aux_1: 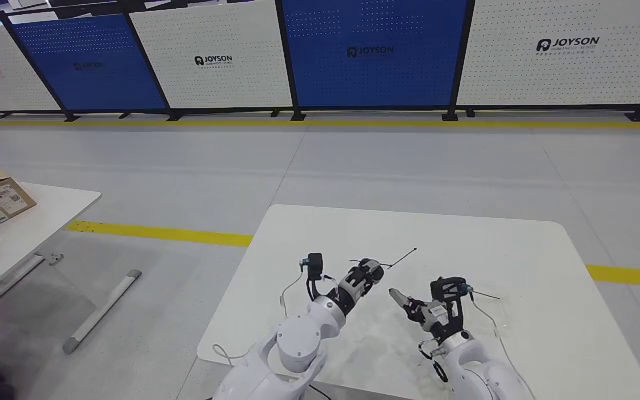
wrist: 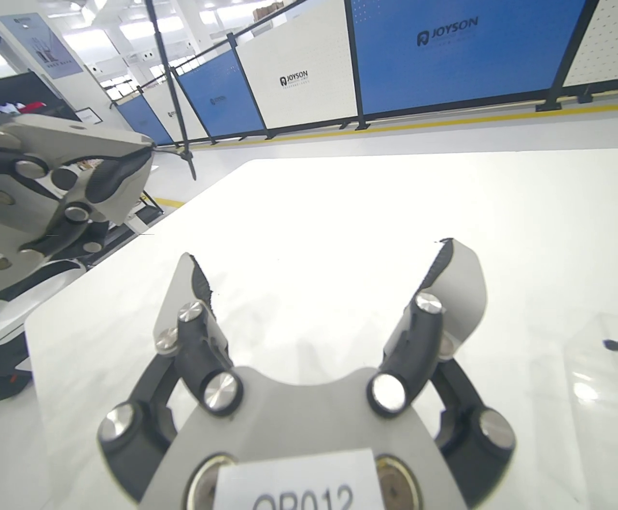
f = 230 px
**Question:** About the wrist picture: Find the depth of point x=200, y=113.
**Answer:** Approx. 125.0 inches

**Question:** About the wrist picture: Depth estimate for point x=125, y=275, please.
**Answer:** Approx. 14.7 inches

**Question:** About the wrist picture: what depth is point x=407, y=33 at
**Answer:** Approx. 66.4 inches

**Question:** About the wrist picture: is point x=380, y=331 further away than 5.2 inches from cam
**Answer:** Yes

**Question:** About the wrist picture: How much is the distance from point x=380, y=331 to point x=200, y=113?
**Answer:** Approx. 157.0 inches

